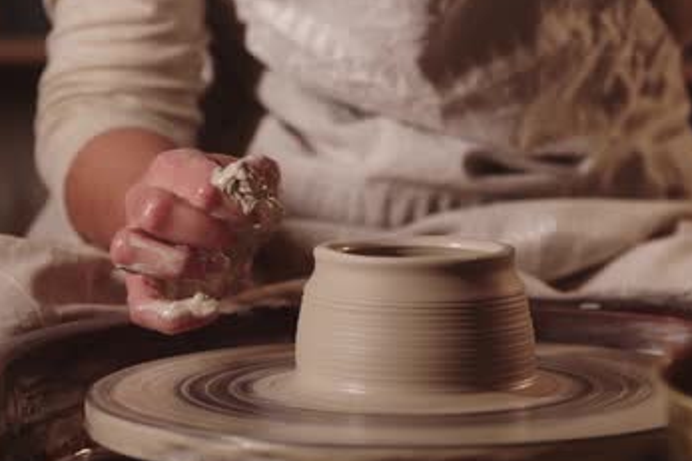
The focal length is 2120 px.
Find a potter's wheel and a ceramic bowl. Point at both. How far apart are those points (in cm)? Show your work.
Potter's wheel: pixel (393, 386), depth: about 110.4 cm
Ceramic bowl: pixel (413, 320), depth: about 110.0 cm
Gap in the image plane: about 3.6 cm
Depth gap = 110.4 - 110.0 = 0.4 cm
Distance = sqrt(gap in the image plane^2 + depth gap^2) = sqrt(3.6^2 + 0.4^2) = 3.6 cm
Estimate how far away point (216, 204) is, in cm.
115.2
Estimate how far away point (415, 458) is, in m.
0.982
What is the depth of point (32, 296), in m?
1.254
